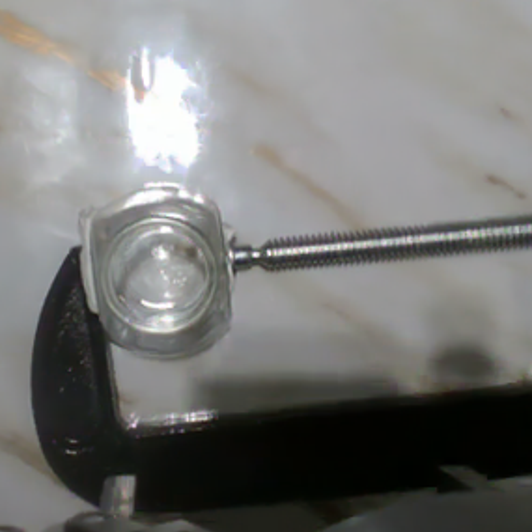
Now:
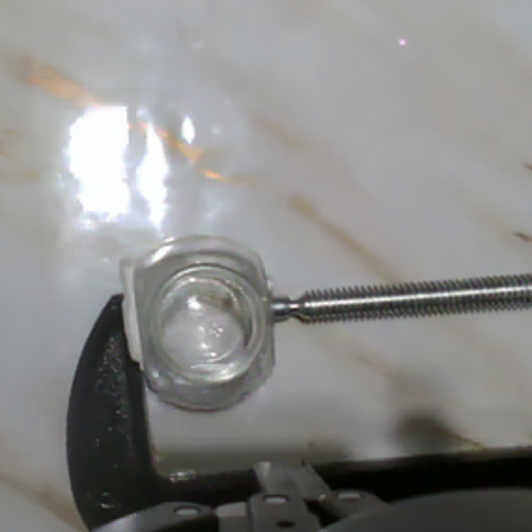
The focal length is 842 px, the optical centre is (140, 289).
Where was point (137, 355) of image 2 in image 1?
[95, 307]
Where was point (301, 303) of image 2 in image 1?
[263, 251]
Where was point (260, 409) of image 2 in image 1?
[225, 354]
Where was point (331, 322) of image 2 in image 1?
[295, 269]
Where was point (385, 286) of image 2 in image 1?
[349, 233]
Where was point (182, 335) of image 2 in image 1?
[145, 285]
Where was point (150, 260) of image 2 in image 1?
[107, 212]
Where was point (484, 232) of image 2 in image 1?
[452, 175]
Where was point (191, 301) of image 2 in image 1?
[156, 250]
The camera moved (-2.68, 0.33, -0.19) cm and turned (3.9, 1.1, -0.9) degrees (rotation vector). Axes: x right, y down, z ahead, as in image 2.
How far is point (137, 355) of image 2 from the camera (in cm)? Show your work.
In image 1: (95, 307)
Lens distortion: small
With the camera's turn undone = (95, 307) rotated by (-3.9, -1.1, 0.9) degrees = (78, 364)
Disparity in x = 78 - 137 = -59 px
Pixels from centre = 78 - 140 = -62 px
Depth = (focal length * move right - pixels from centre * move ahead) / disparity = (842 * (-2.68) - (-62) * (-0.19)) / (-59) = (-2256.56 - 11.78) / (-59) = -2268.34 / (-59) = 38.4 cm
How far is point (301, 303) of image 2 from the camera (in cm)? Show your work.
In image 1: (263, 251)
Lens distortion: small
With the camera's turn undone = (263, 251) rotated by (-3.9, -1.1, 0.9) degrees = (247, 310)
Disparity in x = 247 - 301 = -54 px
Pixels from centre = 247 - 140 = 107 px
Depth = (focal length * move right - pixels from centre * move ahead) / disparity = (842 * (-2.68) - 107 * (-0.19)) / (-54) = (-2256.56 - (-20.33)) / (-54) = -2236.23 / (-54) = 41.4 cm
